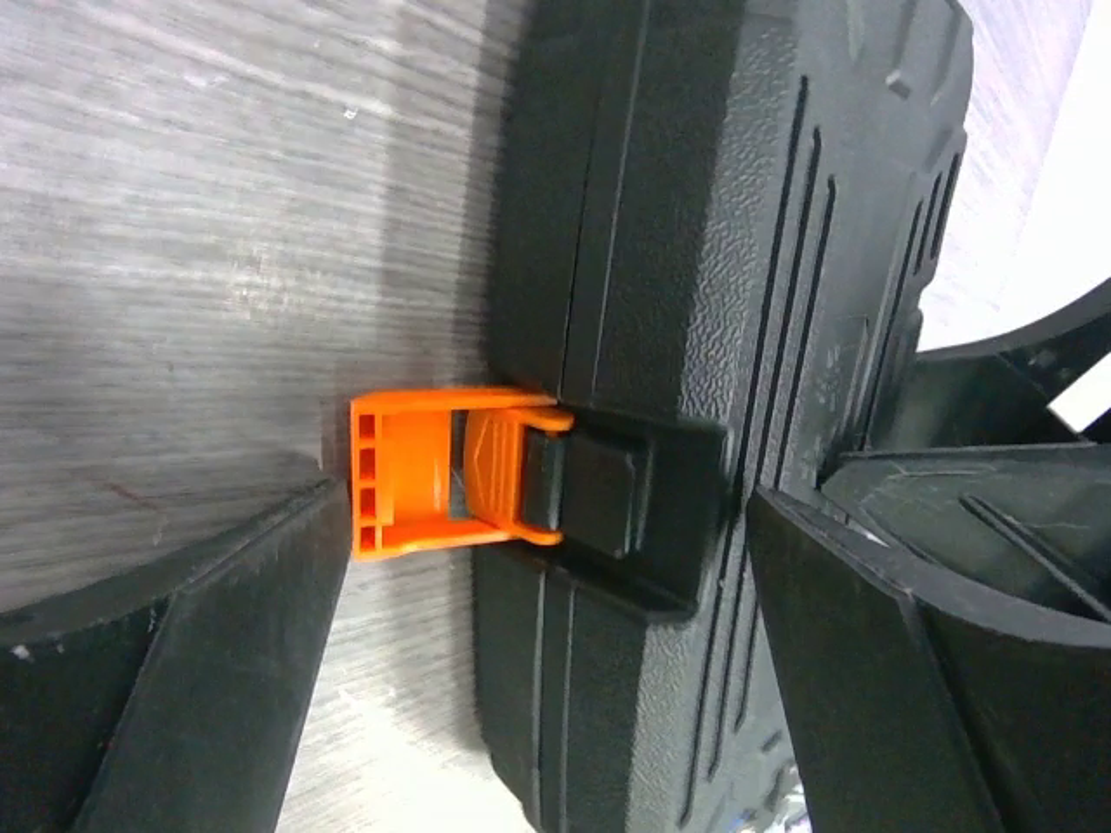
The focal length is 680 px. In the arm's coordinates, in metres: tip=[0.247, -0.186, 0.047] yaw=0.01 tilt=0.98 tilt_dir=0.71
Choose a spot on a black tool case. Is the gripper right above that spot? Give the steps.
Black tool case: pixel (731, 169)
Where the gripper would land: (512, 483)
Error right in the image ~ 0.019 m
Error up in the image ~ 0.068 m
Image right, in the arm's axes = (cos(yaw), sin(yaw)) = (cos(0.01), sin(0.01)) = (1.000, 0.010)
Image up, in the arm's axes = (-sin(yaw), cos(yaw)) = (-0.010, 1.000)
Move = error right * image right + error up * image up = 0.019 * (1.000, 0.010) + 0.068 * (-0.010, 1.000) = (0.018, 0.068) m
New position = tip + move = (0.247, -0.186) + (0.018, 0.068) = (0.265, -0.118) m
Length of the move = sqrt(0.018**2 + 0.068**2) = 0.070 m
Lined up (within 0.02 m)? 0.070 >= 0.02, so no
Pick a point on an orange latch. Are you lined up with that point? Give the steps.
Orange latch: pixel (400, 426)
Where the gripper would land: (512, 483)
Error right in the image ~ -0.018 m
Error up in the image ~ 0.014 m
Image right, in the arm's axes = (cos(yaw), sin(yaw)) = (cos(0.01), sin(0.01)) = (1.000, 0.010)
Image up, in the arm's axes = (-sin(yaw), cos(yaw)) = (-0.010, 1.000)
Move = error right * image right + error up * image up = -0.018 * (1.000, 0.010) + 0.014 * (-0.010, 1.000) = (-0.018, 0.014) m
New position = tip + move = (0.247, -0.186) + (-0.018, 0.014) = (0.229, -0.172) m
Length of the move = sqrt((-0.018)**2 + 0.014**2) = 0.023 m
Lined up (within 0.02 m)? 0.023 >= 0.02, so no
